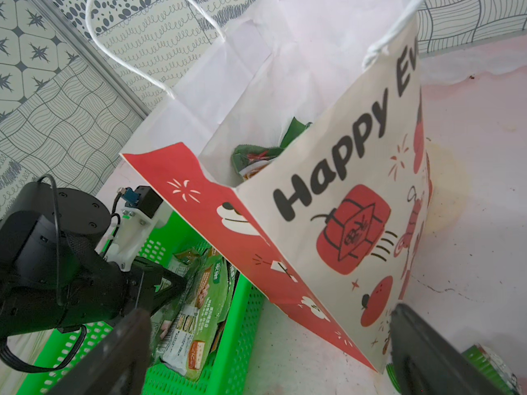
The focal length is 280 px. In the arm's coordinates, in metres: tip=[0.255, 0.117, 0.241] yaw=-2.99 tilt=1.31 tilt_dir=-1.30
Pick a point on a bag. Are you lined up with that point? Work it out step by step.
Bag: pixel (344, 178)
Spot straight below the gripper: below the image
Offset right in the image ≈ 0.037 m
Offset up in the image ≈ 0.049 m
Image right, in the arm's axes = (cos(yaw), sin(yaw)) = (cos(-2.99), sin(-2.99)) = (-0.989, -0.151)
Image up, in the arm's axes = (-sin(yaw), cos(yaw)) = (0.151, -0.989)
Move = offset right × image right + offset up × image up = 0.037 × (-0.989, -0.151) + 0.049 × (0.151, -0.989) = (-0.029, -0.054) m
Target = tip + move = (0.255, 0.117) + (-0.029, -0.054) = (0.226, 0.063) m
Distance to move = √((-0.029)² + (-0.054)²) = 0.061 m
Lined up (within 0.02 m)? 0.061 ≥ 0.02, so no
